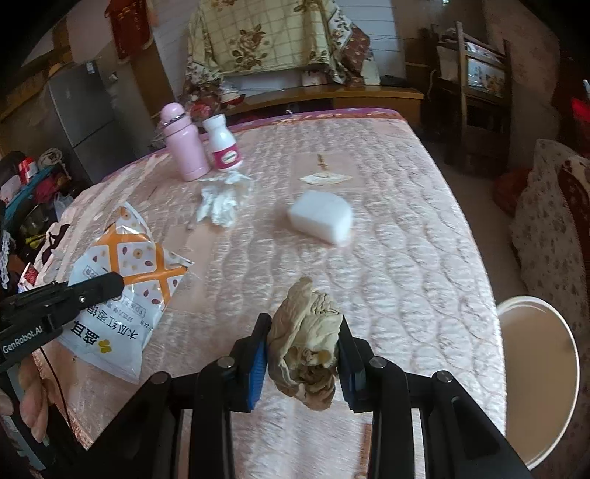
* **the spot at pixel [128, 146] depth value:** 150.4 centimetres
* **the spot at pixel [383, 137] compared to the spot at pixel [372, 78], nearer:** the spot at pixel [383, 137]
* **the spot at pixel [427, 246] distance from the spot at pixel [142, 119]:** 241.0 centimetres
